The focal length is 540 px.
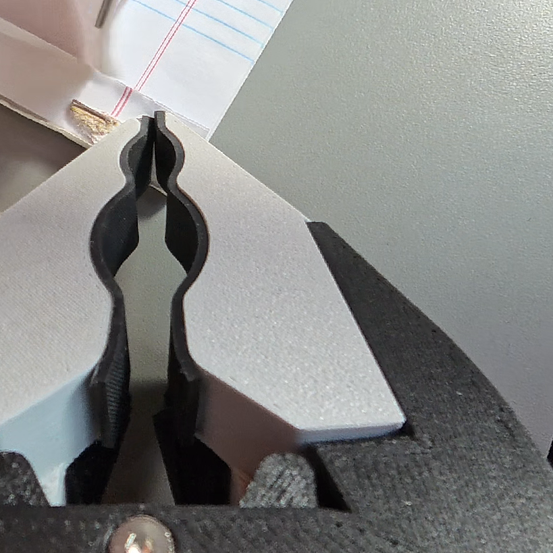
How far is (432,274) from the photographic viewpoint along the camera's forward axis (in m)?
0.160

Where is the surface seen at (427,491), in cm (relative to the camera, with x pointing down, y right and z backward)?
(2.2, 1.4, -6.8)

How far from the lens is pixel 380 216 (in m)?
0.159

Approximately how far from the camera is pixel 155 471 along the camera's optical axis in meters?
0.141

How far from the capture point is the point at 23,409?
6.5cm

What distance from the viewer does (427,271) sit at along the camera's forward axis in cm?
15.9

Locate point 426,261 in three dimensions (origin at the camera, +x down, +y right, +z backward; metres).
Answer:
(-0.006, 0.038, -0.160)

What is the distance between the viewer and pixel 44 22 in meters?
0.144

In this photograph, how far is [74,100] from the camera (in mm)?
143

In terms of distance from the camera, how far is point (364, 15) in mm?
165

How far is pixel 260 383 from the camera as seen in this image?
0.243ft
